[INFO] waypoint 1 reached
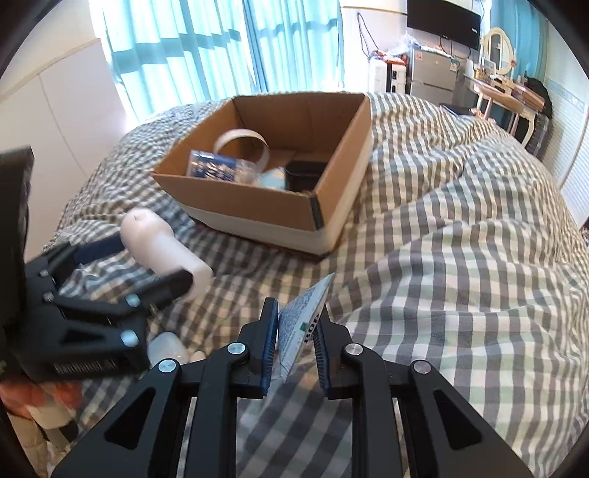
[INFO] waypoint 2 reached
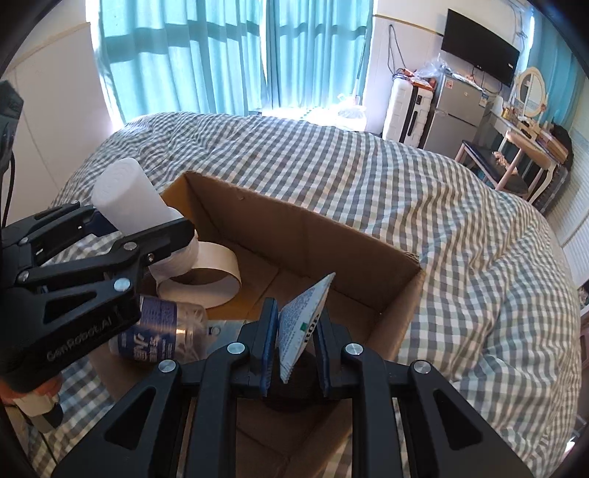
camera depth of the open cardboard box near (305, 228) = 16.1 cm
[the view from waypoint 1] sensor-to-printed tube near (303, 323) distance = 8.1 cm
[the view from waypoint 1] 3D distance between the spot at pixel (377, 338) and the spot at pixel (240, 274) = 17.0 cm
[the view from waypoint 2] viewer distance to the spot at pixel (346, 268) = 17.3 cm
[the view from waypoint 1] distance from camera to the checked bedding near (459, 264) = 13.7 cm
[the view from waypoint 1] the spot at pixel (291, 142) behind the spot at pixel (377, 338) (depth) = 20.6 cm
